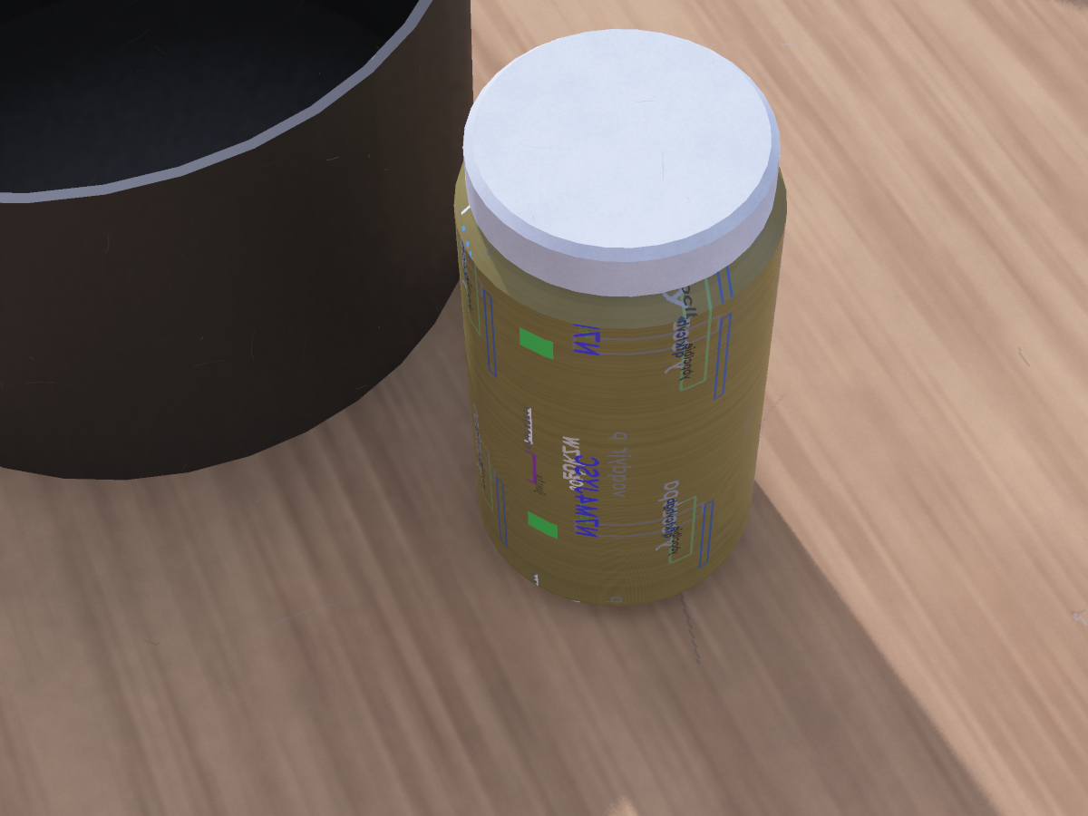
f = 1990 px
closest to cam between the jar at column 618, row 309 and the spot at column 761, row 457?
the jar at column 618, row 309

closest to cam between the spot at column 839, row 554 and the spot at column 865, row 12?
the spot at column 839, row 554

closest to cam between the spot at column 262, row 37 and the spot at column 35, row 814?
the spot at column 35, row 814

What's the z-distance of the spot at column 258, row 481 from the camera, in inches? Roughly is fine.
21 inches

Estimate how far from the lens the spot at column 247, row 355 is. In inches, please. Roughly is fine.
20 inches

